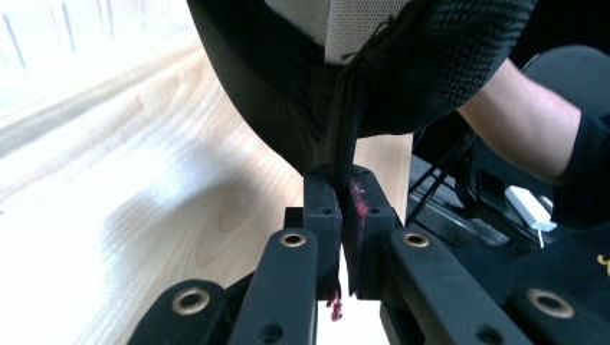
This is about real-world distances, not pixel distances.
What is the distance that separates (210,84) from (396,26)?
28.6cm

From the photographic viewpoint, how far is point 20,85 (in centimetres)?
21.2

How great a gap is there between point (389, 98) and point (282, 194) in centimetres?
18.9

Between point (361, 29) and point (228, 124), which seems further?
point (228, 124)

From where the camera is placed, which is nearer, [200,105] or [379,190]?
[379,190]

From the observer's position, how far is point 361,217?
0.264 feet

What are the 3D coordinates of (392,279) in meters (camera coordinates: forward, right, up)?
(0.074, 0.021, -0.025)

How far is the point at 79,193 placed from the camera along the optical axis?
0.199 m

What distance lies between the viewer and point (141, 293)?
176mm

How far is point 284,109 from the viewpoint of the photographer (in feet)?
0.420

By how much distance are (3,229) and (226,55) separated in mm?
162

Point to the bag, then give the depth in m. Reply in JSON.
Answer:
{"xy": [432, 65], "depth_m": 0.075}

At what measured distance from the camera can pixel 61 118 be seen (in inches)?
9.00

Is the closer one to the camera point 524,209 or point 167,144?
point 167,144

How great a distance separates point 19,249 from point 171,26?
0.261 metres

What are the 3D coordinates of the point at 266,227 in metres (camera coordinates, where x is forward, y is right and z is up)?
(0.237, -0.029, -0.042)

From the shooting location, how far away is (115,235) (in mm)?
191

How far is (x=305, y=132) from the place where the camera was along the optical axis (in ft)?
0.428
